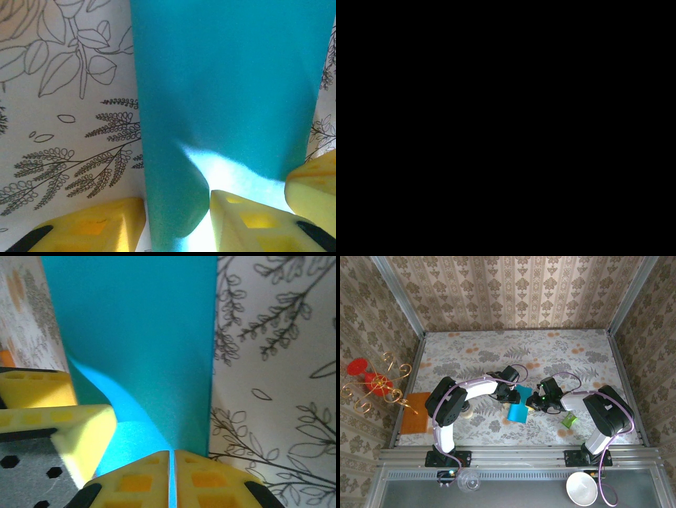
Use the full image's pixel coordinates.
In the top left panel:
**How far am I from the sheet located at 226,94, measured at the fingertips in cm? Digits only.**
5.3

